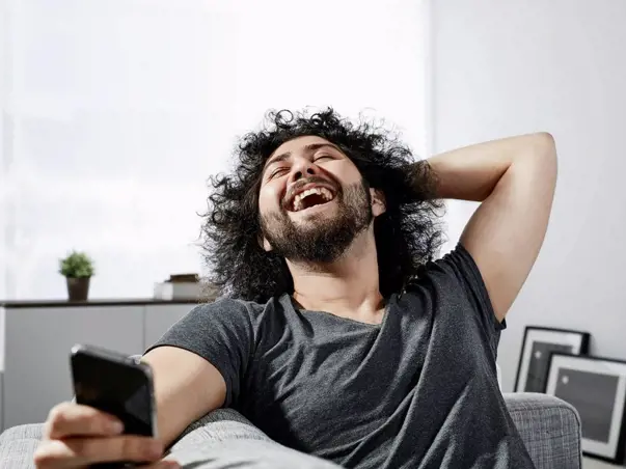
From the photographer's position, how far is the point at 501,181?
189cm

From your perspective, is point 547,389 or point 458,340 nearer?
point 458,340

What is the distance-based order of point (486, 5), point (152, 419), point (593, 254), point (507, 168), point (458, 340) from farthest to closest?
point (486, 5) > point (593, 254) > point (507, 168) > point (458, 340) > point (152, 419)

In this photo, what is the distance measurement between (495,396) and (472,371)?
0.20 ft

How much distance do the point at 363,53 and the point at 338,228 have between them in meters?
3.83

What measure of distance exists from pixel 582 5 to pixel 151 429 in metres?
3.88

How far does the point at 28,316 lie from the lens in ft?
13.1

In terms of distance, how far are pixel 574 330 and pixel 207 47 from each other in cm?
277

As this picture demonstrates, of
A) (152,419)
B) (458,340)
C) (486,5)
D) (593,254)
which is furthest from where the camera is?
(486,5)

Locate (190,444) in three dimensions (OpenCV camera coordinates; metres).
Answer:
(-0.17, 0.30, 1.13)

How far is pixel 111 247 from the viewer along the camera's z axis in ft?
15.4

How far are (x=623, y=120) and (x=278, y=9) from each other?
93.5 inches

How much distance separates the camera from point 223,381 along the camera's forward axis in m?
1.38

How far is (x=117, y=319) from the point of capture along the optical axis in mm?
4168

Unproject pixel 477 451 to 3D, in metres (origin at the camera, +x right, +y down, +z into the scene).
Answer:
(0.29, 0.38, 1.41)

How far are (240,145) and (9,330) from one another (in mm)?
2262

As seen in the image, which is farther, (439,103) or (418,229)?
(439,103)

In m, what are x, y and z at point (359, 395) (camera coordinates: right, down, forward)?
(0.08, 0.29, 1.44)

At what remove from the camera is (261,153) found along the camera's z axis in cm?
211

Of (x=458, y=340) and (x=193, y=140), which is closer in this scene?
(x=458, y=340)

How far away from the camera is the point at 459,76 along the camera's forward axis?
5.16 meters

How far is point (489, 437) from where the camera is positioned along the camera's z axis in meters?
1.43

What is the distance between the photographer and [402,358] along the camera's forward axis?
1.50m
